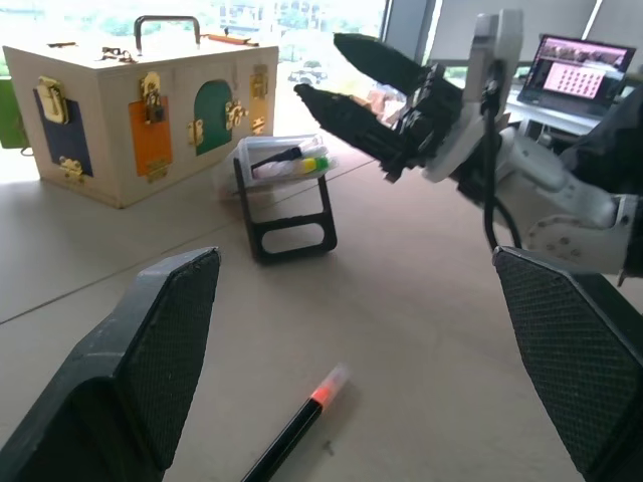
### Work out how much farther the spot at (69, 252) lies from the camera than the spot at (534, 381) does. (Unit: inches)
9.0 inches

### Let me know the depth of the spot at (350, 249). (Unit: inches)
14.4 inches

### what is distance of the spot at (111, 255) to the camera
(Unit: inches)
12.5 inches

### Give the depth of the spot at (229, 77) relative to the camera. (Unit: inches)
17.9 inches

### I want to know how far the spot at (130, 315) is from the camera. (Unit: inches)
2.6 inches

